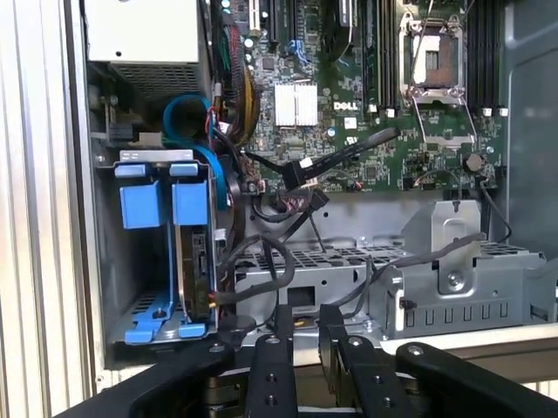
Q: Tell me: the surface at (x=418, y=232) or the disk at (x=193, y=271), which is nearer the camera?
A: disk at (x=193, y=271)
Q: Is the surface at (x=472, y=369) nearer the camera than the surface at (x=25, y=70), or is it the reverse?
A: surface at (x=472, y=369)
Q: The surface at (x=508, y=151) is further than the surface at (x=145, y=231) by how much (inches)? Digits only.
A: 2.7
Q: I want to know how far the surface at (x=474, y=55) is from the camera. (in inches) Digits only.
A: 14.9
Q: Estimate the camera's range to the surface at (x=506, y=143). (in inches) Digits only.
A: 15.4
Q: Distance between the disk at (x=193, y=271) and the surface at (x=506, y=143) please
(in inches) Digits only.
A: 14.9
